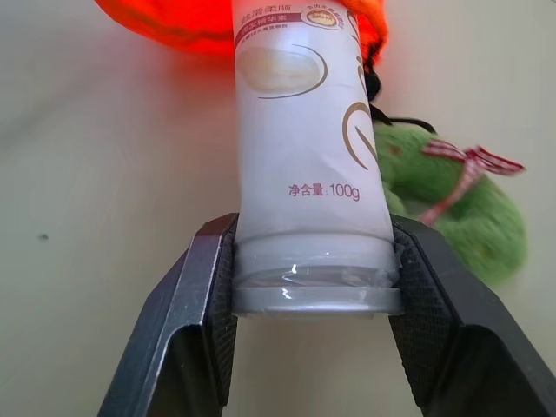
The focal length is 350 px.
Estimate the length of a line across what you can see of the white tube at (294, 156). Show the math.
True size ~ 3.7 cm
Opposite edges: (239, 157), (376, 156)
Size in pixels = sqrt((376 - 239)**2 + (157 - 156)**2) = 137 px
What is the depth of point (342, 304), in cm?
6.7
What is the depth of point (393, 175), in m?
0.14
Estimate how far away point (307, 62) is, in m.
0.10
